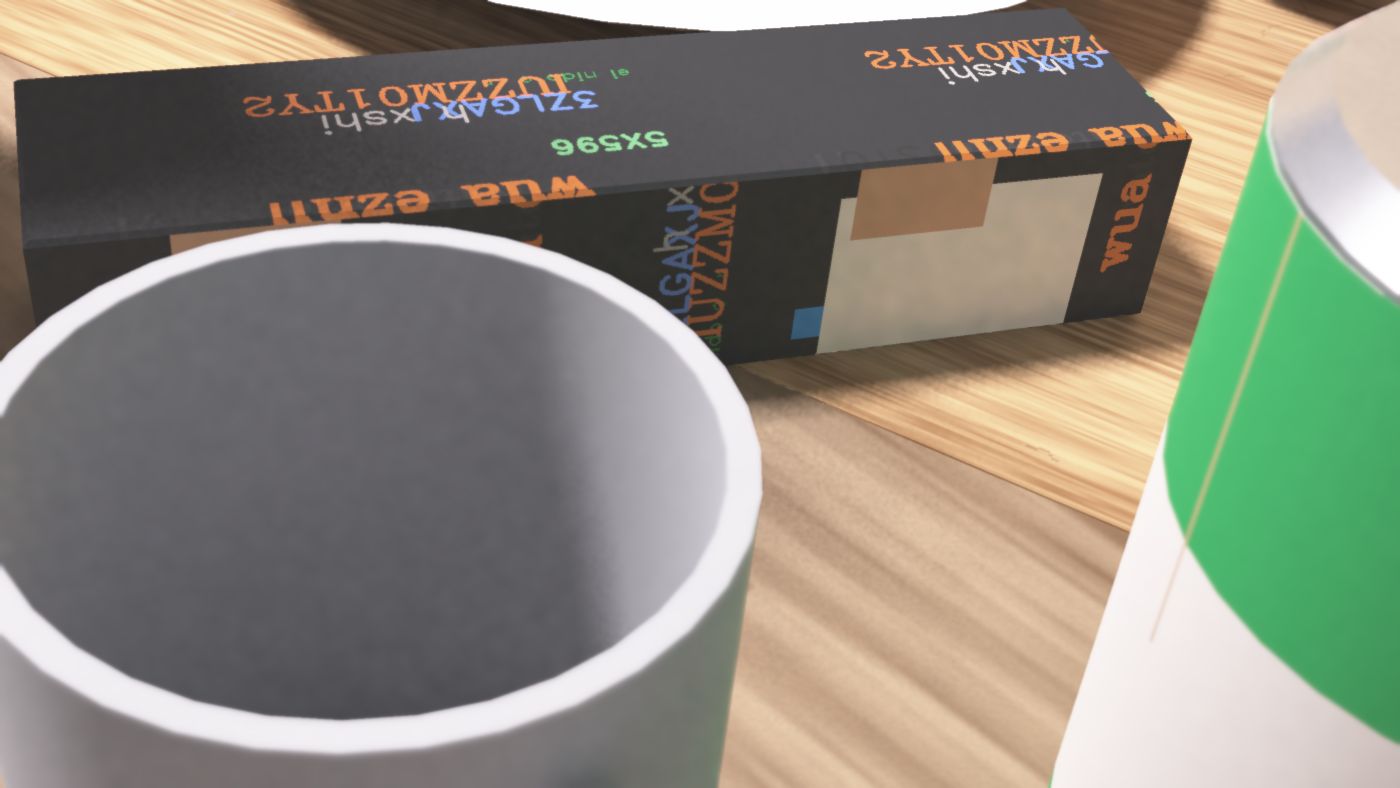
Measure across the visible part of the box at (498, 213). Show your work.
Real span ≈ 18.1 cm
Opposite edges: (22, 246), (1184, 166)
Span in pixels = sqrt((1184 - 22)^2 + (246 - 166)^2) = 1165 px
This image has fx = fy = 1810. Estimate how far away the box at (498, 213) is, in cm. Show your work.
Distance from the camera = focal length * real span / span in pixels = 1810 * 18.1 / 1165 = 28.1 cm
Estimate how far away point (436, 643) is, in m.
0.218
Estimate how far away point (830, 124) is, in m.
0.287
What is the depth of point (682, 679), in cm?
14.7
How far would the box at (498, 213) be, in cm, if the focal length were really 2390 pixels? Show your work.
Distance from the camera = focal length * real span / span in pixels = 2390 * 18.1 / 1165 = 37.1 cm
